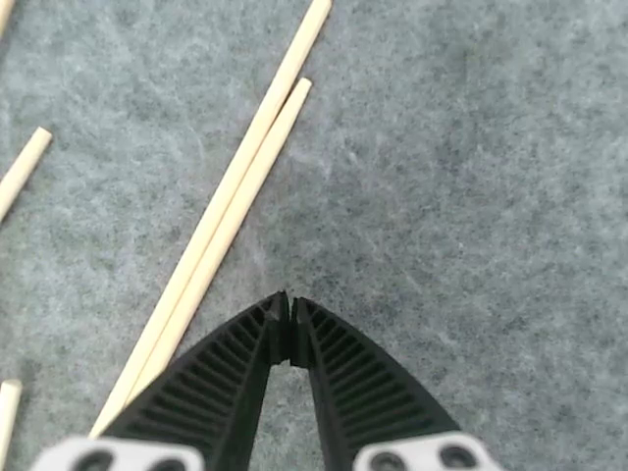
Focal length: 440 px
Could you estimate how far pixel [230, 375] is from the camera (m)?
0.095 meters
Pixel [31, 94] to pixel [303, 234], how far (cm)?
9.8 centimeters
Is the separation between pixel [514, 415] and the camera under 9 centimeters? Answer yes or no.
no
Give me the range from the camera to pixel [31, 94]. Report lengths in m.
0.143 meters
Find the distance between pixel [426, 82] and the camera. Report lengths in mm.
135 millimeters
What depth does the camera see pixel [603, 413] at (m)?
0.129 meters
